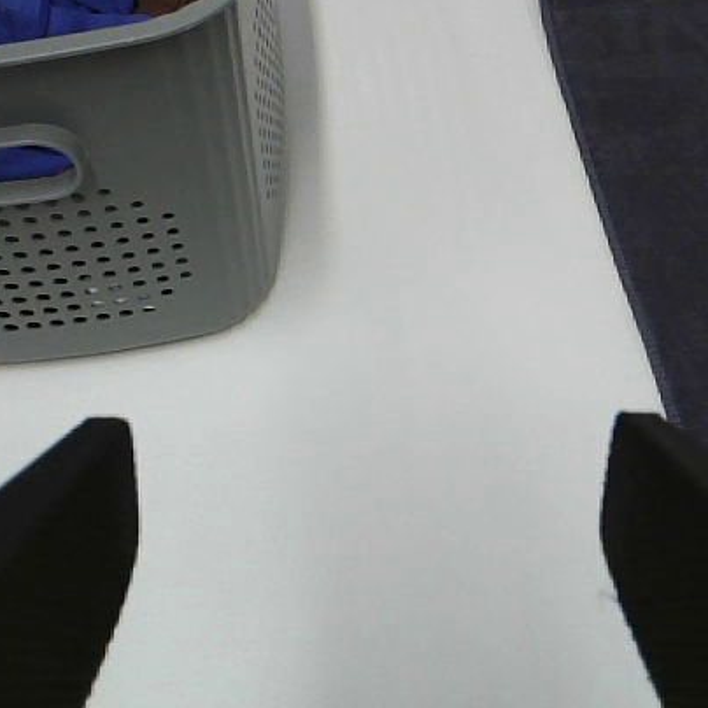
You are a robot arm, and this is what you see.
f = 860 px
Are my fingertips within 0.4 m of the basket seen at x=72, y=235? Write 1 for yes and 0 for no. 1
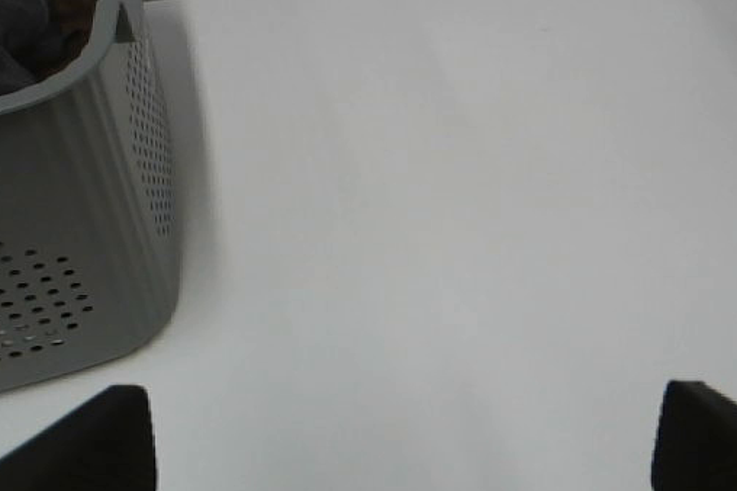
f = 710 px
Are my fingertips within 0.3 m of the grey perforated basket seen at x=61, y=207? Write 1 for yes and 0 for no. 1
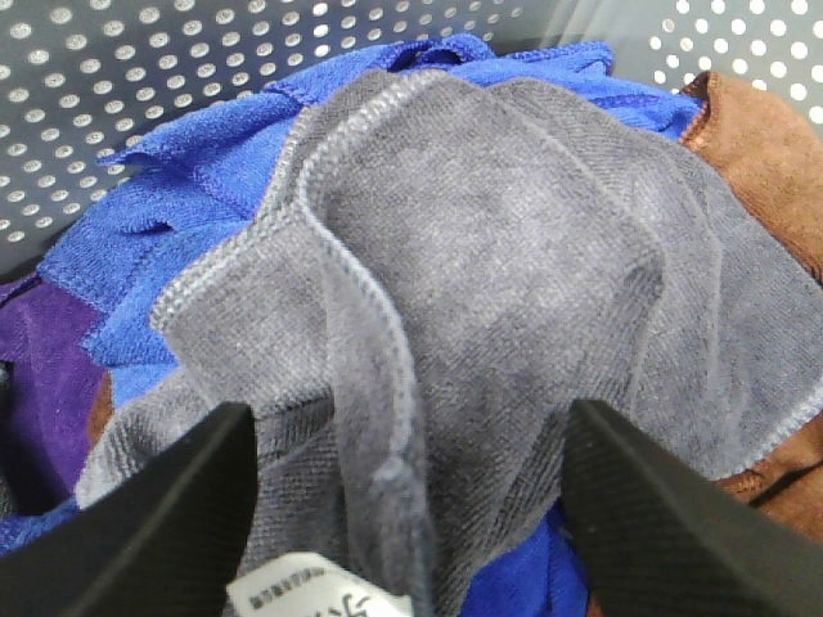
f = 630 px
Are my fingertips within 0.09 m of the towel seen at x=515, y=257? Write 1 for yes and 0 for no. 1
